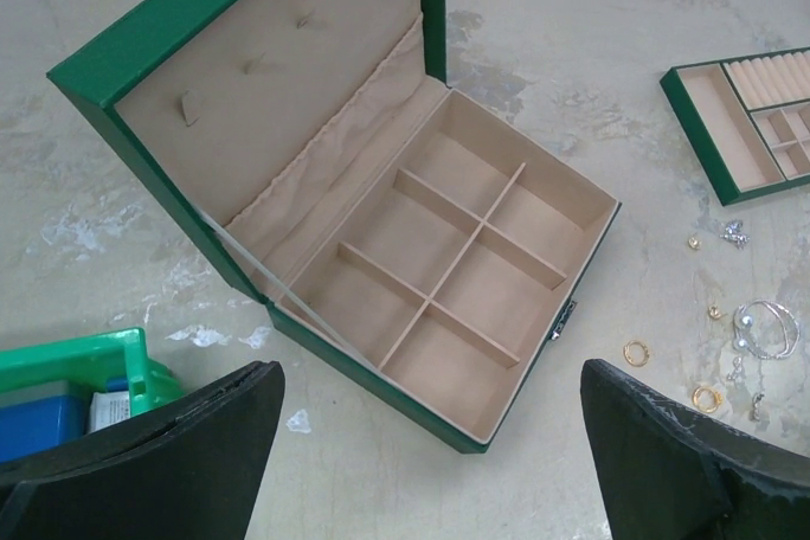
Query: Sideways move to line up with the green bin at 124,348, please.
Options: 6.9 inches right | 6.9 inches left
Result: 6.9 inches left
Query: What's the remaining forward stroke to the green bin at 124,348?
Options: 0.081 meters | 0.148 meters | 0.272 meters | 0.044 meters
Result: 0.081 meters
